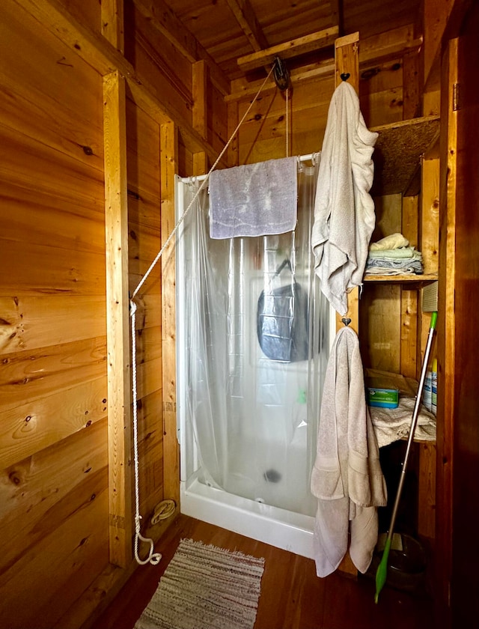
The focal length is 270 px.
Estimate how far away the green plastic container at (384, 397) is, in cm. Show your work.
Edge pixels: (366, 397), (399, 399)
True size ≈ 14.7 cm
Size in pixels = sqrt((399 - 366)^2 + (399 - 397)^2) = 33 px
Distance = focal length * true size / size in pixels = 270 * 14.7 / 33 = 120.3 cm
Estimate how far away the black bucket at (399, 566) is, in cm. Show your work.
Edge pixels: (373, 554), (425, 571)
True size ≈ 22.9 cm
Size in pixels = sqrt((425 - 373)^2 + (571 - 554)^2) = 55 px
Distance = focal length * true size / size in pixels = 270 * 22.9 / 55 = 112.4 cm
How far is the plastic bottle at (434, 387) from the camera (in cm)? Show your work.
Edge pixels: (434, 359), (434, 414)
True size ≈ 23.6 cm
Size in pixels = 414 - 359 = 55 px
Distance = focal length * true size / size in pixels = 270 * 23.6 / 55 = 115.9 cm
